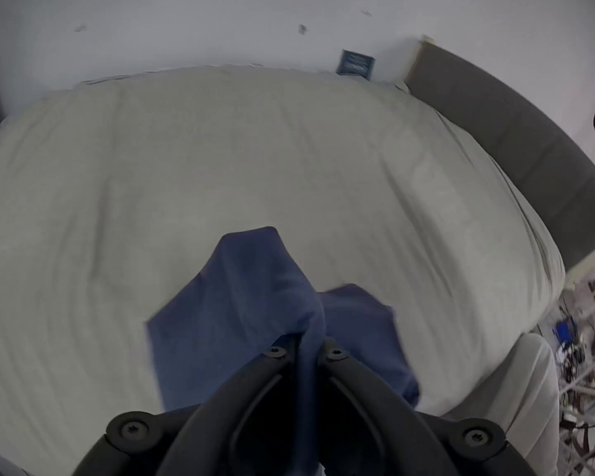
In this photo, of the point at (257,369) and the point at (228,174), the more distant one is the point at (228,174).
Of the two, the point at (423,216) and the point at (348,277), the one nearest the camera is the point at (348,277).
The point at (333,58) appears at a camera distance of 889 mm.
